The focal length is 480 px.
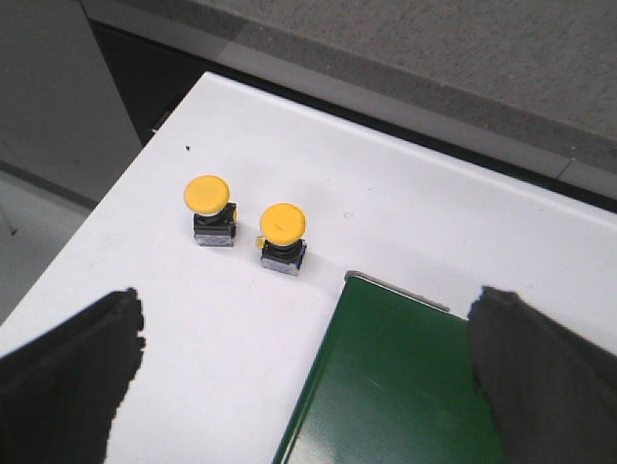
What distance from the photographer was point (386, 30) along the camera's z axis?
1.560 feet

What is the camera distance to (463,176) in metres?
0.507

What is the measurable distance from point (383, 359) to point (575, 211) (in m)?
0.283

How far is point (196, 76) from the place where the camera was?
1.957 ft

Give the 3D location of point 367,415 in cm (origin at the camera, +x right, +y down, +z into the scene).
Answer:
(3.9, 12.3, 32.9)

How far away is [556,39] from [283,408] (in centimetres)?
43.7

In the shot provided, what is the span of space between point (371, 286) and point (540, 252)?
0.202 meters

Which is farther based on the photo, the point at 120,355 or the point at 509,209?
the point at 509,209

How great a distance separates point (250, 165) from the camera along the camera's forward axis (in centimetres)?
50.4

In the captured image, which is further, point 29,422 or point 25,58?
point 25,58

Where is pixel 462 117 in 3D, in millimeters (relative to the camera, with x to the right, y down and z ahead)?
(150, -111, 466)

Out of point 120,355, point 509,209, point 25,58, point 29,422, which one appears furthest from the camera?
point 25,58

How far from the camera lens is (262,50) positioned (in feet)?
1.669

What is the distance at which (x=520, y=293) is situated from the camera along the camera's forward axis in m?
0.445

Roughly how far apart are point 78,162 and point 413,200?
2.792 feet

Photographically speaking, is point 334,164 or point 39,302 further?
point 334,164

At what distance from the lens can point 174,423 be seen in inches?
15.16

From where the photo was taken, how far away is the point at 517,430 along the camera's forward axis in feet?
0.320

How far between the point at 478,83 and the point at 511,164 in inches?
4.42

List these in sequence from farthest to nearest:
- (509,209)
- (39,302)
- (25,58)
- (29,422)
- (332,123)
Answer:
1. (25,58)
2. (332,123)
3. (509,209)
4. (39,302)
5. (29,422)

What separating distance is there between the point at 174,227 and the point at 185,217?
0.014m

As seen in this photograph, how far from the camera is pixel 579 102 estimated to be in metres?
0.434

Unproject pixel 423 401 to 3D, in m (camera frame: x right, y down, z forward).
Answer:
(0.079, 0.115, 0.335)
